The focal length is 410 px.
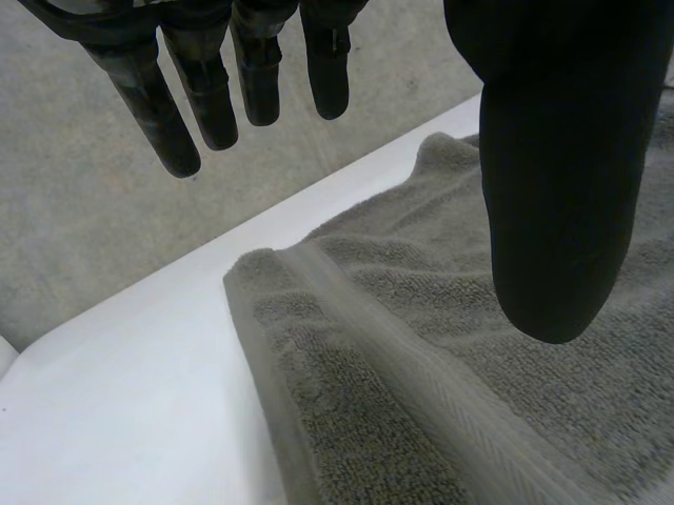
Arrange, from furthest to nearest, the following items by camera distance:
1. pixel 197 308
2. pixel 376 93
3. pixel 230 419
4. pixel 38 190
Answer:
pixel 376 93 → pixel 38 190 → pixel 197 308 → pixel 230 419

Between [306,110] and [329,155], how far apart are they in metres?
0.083

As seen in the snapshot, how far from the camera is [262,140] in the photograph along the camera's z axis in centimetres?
68.0

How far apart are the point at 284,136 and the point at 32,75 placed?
1.158ft

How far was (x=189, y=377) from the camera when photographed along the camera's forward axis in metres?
0.366

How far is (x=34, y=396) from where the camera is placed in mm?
459

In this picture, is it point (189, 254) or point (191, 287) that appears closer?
point (191, 287)

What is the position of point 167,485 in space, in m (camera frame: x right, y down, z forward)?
(-0.111, 0.150, 0.267)

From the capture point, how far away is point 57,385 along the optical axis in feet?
1.503

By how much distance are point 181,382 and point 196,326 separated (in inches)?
3.48

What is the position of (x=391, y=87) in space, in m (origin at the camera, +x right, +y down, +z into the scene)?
(0.095, -0.302, 0.740)

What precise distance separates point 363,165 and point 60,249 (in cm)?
48.9

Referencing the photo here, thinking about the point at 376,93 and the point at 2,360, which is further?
the point at 376,93

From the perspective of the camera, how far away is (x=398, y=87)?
74.5 cm

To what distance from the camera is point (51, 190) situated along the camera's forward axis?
58.7 cm

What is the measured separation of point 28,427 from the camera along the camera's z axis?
1.320 ft

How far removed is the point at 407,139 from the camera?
2.426 feet

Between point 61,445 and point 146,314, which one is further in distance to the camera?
point 146,314

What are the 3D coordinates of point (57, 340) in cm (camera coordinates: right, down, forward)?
(-39.9, 12.0, 58.2)

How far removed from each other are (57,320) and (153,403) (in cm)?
39.4

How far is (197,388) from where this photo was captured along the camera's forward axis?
0.348 m

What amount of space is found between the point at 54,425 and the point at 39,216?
340 mm

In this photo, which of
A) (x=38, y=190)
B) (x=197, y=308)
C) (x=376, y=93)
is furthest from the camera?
(x=376, y=93)
